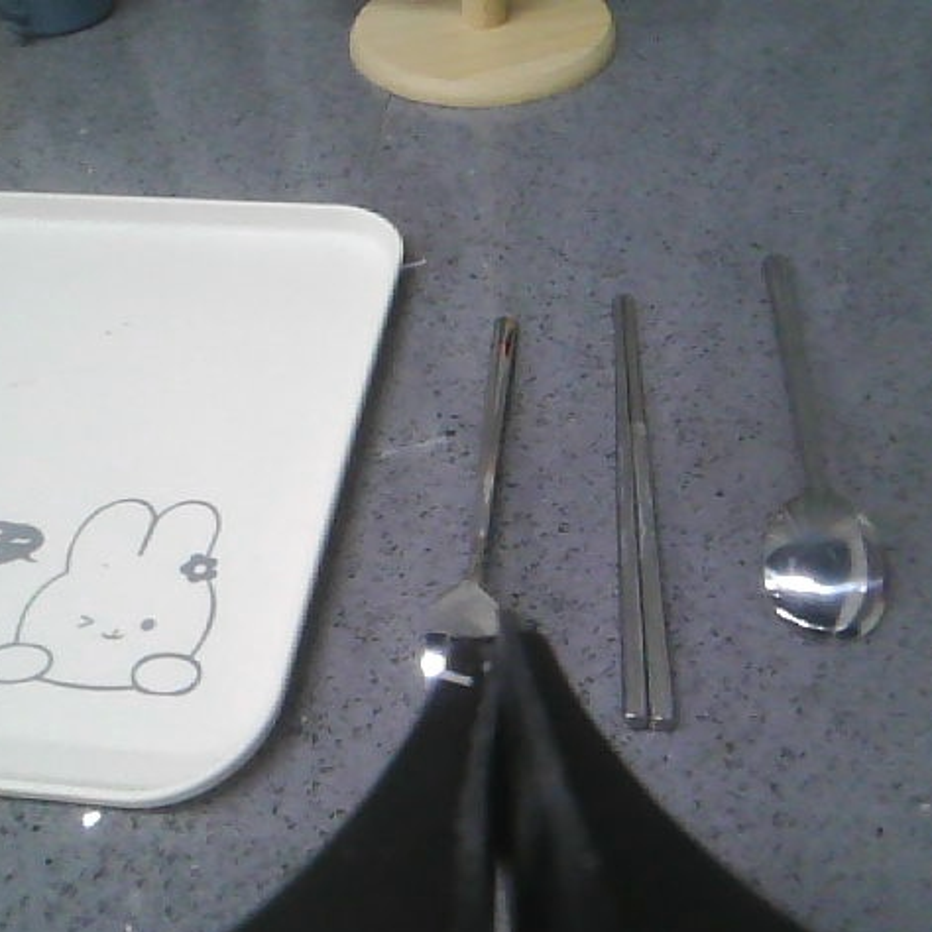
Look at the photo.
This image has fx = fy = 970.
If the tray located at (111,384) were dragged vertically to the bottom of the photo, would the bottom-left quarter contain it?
Yes.
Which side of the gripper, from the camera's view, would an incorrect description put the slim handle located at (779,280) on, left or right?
Left.
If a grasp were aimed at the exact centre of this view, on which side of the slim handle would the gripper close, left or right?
Left.
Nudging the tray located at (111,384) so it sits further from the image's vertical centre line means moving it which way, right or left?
Left.
